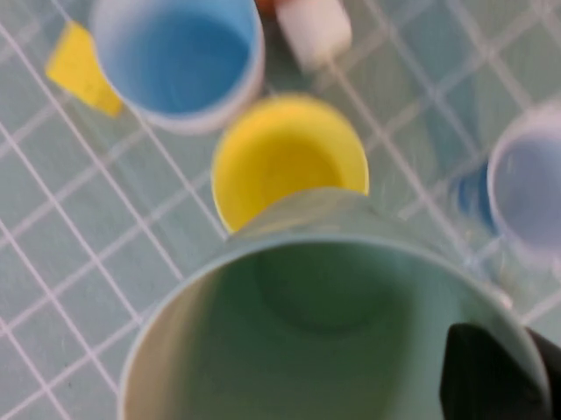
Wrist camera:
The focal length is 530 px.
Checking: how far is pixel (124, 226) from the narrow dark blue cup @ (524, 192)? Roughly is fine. ~26 centimeters
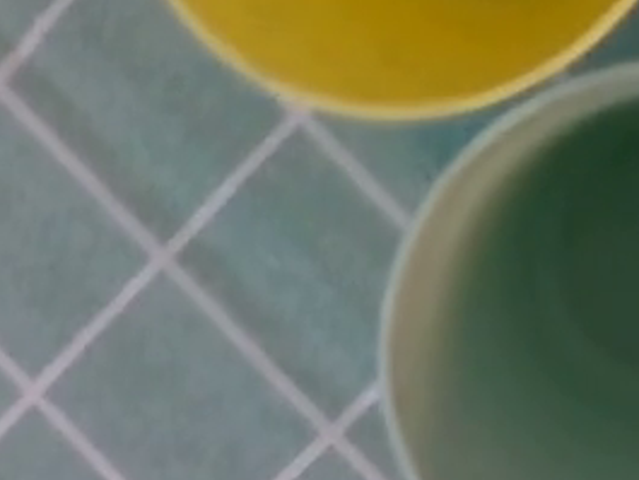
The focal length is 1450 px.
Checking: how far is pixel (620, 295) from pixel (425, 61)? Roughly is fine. ~7 centimeters
